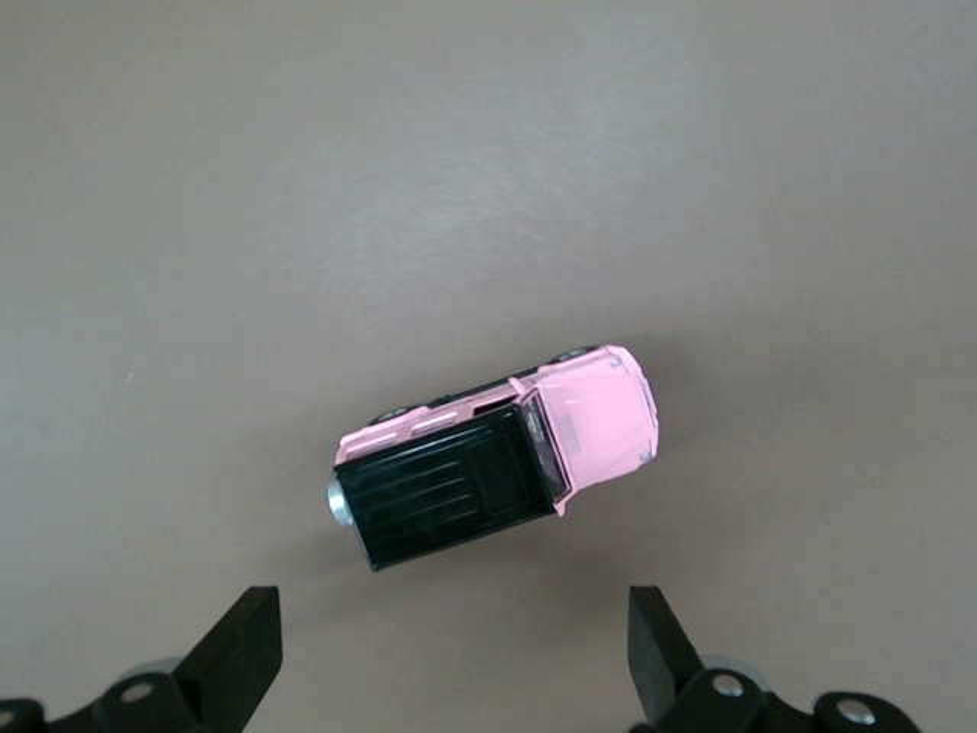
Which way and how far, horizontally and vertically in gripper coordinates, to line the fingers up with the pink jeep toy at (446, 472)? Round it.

The sideways and vertical offset from the gripper's axis to the pink jeep toy at (446, 472) is 1 cm to the left and 2 cm up.

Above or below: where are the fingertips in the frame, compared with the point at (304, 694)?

In the frame, the fingertips are above the point at (304, 694).

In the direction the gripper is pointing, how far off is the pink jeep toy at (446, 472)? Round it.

Moving straight along its axis, the tool tip reaches the level of the pink jeep toy at (446, 472) after 5 cm.

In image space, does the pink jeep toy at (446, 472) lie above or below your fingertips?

In the camera image, the pink jeep toy at (446, 472) is above the fingertips.

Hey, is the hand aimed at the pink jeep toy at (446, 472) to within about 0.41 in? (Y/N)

N

